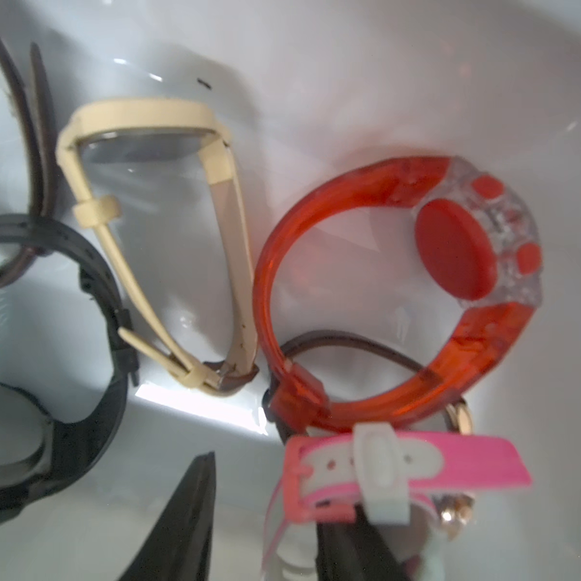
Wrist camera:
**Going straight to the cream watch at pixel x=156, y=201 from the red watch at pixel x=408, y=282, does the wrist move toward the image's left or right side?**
Left.

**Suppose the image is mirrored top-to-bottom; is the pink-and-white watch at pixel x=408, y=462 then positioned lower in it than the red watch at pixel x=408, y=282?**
No.

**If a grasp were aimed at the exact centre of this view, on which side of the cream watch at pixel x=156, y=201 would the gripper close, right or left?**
Right.

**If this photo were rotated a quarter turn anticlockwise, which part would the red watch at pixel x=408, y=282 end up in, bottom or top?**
Top.

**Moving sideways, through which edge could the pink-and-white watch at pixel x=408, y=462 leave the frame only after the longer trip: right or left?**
Left.

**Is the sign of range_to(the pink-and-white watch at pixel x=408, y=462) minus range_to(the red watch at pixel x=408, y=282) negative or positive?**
Negative.

